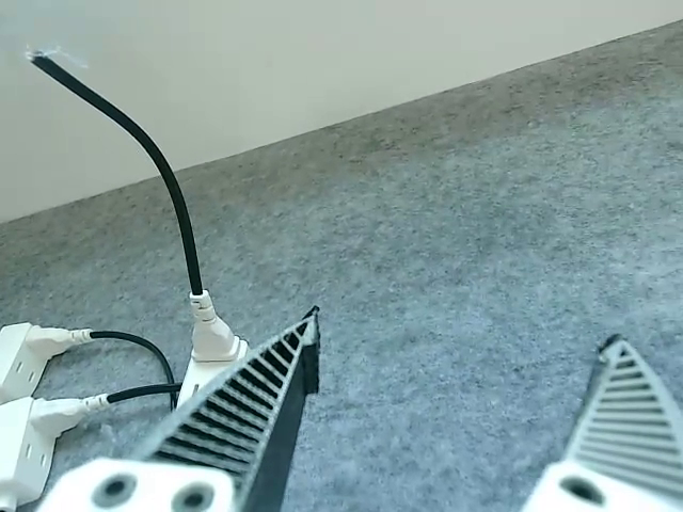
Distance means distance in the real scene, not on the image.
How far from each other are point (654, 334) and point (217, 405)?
20.4cm

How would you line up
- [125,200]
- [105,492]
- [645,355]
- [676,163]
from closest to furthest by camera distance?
[105,492] < [645,355] < [676,163] < [125,200]

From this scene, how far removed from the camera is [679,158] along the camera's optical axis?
0.29 m

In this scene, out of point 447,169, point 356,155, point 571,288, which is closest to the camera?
point 571,288

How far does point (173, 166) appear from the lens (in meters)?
0.46

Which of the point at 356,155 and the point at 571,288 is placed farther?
the point at 356,155

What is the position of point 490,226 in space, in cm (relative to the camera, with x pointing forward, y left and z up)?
(29.2, -9.0, 1.8)

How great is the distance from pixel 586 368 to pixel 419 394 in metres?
0.07

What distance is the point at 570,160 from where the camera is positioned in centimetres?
31.6

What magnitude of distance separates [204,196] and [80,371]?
0.17m

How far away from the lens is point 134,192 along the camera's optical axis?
1.492 feet

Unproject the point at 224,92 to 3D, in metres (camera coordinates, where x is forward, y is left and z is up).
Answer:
(0.424, 0.102, 0.144)

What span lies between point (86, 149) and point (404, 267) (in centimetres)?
33.3

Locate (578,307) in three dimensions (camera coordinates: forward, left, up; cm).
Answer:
(23.5, -11.5, -2.5)

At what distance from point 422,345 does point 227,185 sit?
0.804ft

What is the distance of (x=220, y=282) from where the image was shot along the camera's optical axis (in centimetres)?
32.5

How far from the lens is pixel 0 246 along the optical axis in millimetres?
450

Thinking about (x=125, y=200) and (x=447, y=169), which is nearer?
(x=447, y=169)

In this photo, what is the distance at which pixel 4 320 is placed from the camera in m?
0.36

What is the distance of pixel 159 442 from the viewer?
0.08m

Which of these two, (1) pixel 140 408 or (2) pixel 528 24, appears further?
(2) pixel 528 24

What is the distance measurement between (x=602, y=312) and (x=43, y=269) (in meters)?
0.41

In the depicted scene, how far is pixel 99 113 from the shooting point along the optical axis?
1.407 feet
